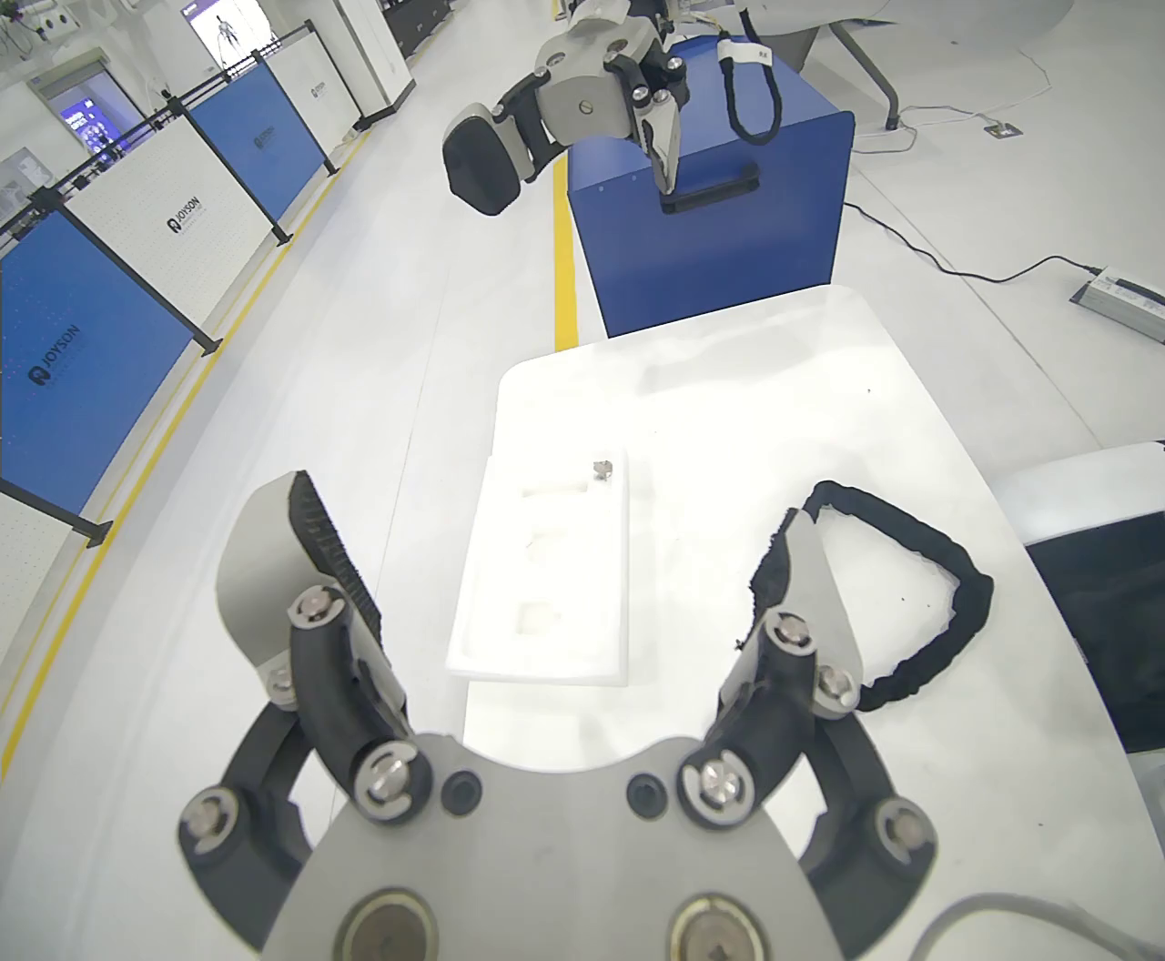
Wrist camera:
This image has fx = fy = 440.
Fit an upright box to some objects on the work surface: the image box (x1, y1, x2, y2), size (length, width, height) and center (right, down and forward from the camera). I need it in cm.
1. white foam tray: [447, 449, 629, 685]; [29.5, 20.3, 4.4]; [-4.5, 9.5, 54.8] cm

